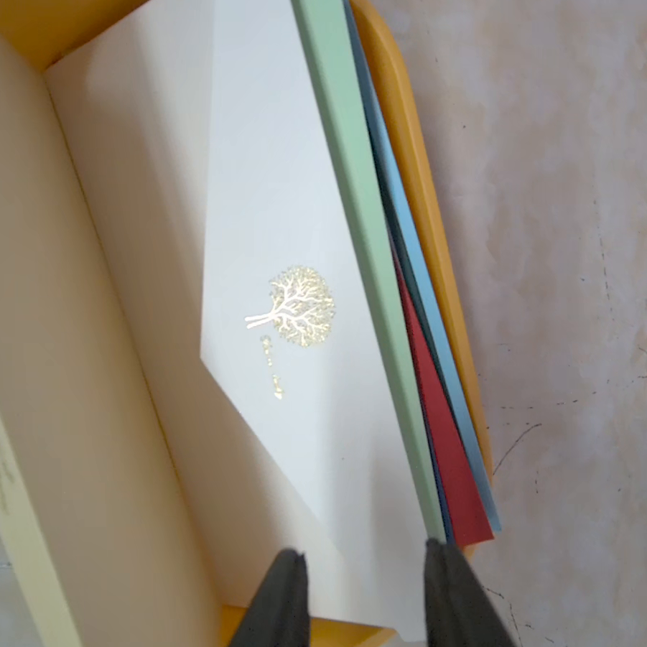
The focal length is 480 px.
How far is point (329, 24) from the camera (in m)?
0.154
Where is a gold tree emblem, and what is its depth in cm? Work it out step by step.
Position in the image: (304, 304)
Endpoints: (283, 338), (307, 267)
Span in the image = sqrt((307 - 283)^2 + (338 - 267)^2) = 75 px
Real span ≈ 2.3 cm
Depth = focal length * real span / span in the image = 480 * 2.3 / 75 = 14.7 cm
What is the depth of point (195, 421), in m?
0.191
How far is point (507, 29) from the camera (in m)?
0.297
